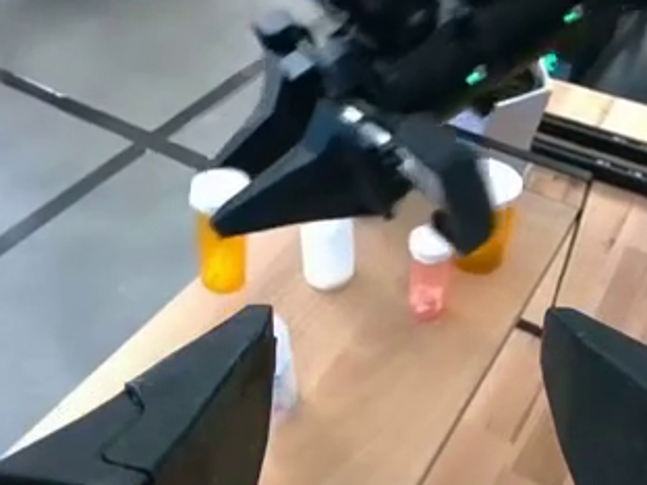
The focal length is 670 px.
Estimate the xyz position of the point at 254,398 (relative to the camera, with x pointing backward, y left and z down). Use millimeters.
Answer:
(-91, 9, 21)

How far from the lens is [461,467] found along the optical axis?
0.510m

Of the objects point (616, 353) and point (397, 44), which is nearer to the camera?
point (616, 353)

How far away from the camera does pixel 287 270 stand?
463mm

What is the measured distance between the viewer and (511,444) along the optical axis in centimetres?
52.0

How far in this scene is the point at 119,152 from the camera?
2.210m

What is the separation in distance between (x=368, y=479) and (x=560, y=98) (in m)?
0.651

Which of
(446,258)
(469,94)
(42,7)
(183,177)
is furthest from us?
(42,7)

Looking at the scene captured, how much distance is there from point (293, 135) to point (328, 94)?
0.100 feet

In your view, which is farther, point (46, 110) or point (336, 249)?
point (46, 110)

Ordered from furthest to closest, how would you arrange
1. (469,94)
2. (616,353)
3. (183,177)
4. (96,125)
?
(96,125), (183,177), (469,94), (616,353)

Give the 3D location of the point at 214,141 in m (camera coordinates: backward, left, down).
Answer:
(-2.226, 0.354, -0.333)

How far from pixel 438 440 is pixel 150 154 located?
1969 mm

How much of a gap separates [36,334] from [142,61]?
51.97 inches

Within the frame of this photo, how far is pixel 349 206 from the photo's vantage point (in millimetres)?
316

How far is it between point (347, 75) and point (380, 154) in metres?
0.043

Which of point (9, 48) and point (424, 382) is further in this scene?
point (9, 48)

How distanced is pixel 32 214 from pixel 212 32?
117.0cm

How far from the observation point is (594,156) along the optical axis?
75.2cm

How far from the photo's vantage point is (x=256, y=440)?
3.72 inches

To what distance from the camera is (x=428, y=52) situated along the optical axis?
0.306 meters

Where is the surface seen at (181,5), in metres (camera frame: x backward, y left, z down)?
(-2.963, 0.622, -1.048)

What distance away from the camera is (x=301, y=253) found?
0.473m
